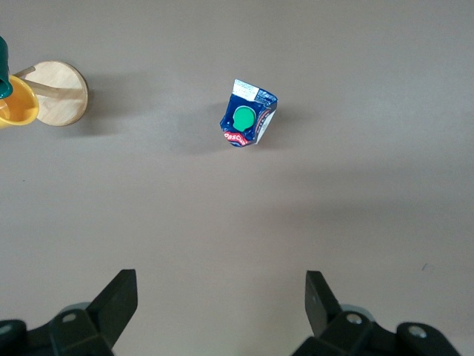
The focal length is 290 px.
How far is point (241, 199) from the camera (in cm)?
63.2
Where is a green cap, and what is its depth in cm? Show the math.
Position in the image: (244, 115)
Edge pixels: (237, 130), (249, 106)
Apparent size = sqrt((249 - 237)^2 + (130 - 106)^2) = 27 px
Real size ≈ 3.8 cm
Depth = focal length * real size / apparent size = 290 * 3.8 / 27 = 40.8 cm
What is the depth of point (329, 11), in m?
0.57
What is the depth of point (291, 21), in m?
0.58
